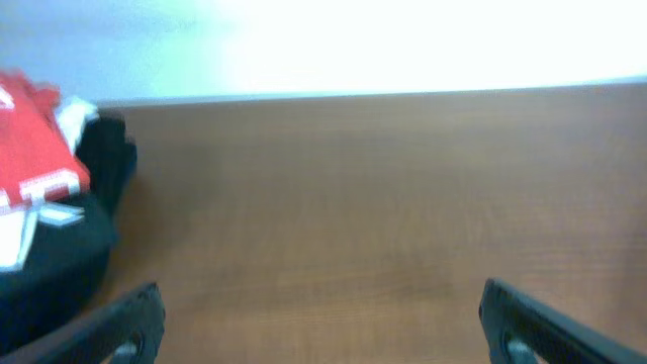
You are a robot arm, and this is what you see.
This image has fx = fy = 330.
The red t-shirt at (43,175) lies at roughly 22.7cm from the camera.
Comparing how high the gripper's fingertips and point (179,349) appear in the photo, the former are higher.
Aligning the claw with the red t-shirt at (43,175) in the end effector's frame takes 19.6cm left and 2.3cm down.
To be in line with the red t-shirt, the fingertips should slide 19.6cm left.
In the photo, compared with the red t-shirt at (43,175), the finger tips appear lower.
